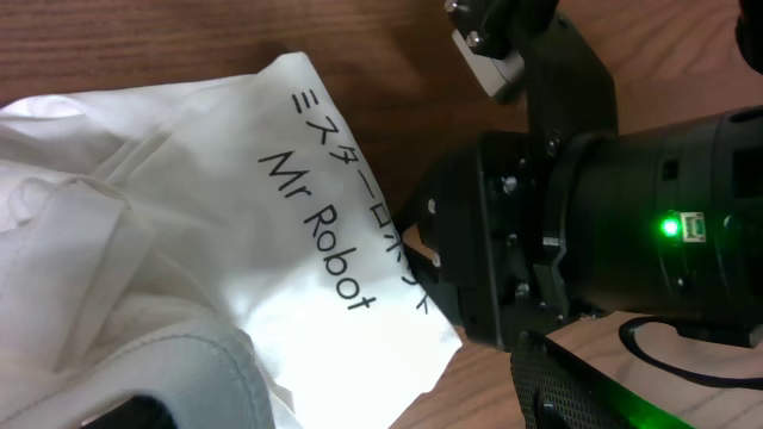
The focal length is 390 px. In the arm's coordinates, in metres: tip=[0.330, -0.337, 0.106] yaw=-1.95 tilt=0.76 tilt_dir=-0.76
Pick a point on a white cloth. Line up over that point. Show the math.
White cloth: pixel (197, 212)
Where the gripper would land: (308, 328)
Gap right in the picture ≈ -0.055 m
Gap up in the picture ≈ 0.050 m
Picture right, in the arm's axes = (cos(yaw), sin(yaw)) = (cos(-1.95), sin(-1.95)) = (-0.370, -0.929)
Picture up, in the arm's axes = (-sin(yaw), cos(yaw)) = (0.929, -0.370)
Move = gap right × picture right + gap up × picture up = -0.055 × (-0.370, -0.929) + 0.050 × (0.929, -0.370) = (0.067, 0.033) m
Target = tip + move = (0.330, -0.337) + (0.067, 0.033) = (0.397, -0.304) m
Length of the move = √(0.067² + 0.033²) = 0.075 m
Lined up before the move (within 0.02 m)? 0.075 ≥ 0.02, so no
